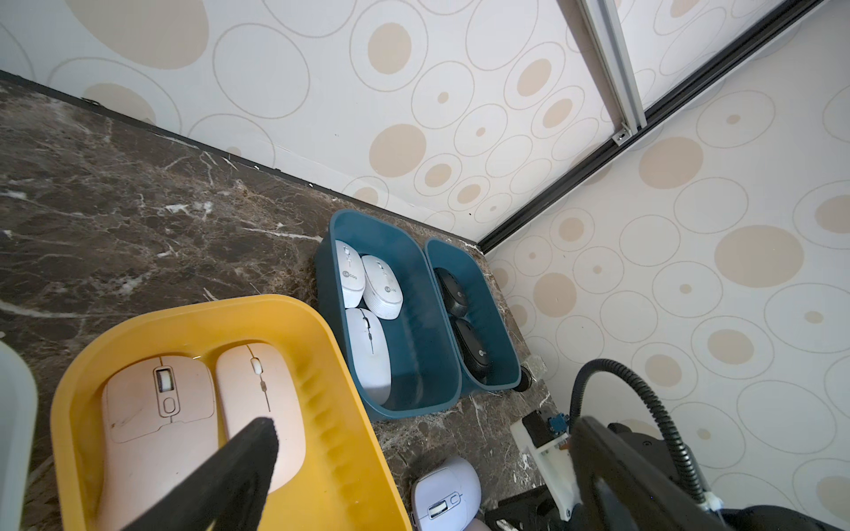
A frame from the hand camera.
Taking x to grow rightward, would the offset dx = x_object - x_centre for the white mouse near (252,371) be negative or positive?
(1) positive
(2) negative
-> 2
If this photo were printed as a transparency, would the white mouse appear on the right or left when viewed face-up?
(1) right
(2) left
-> 2
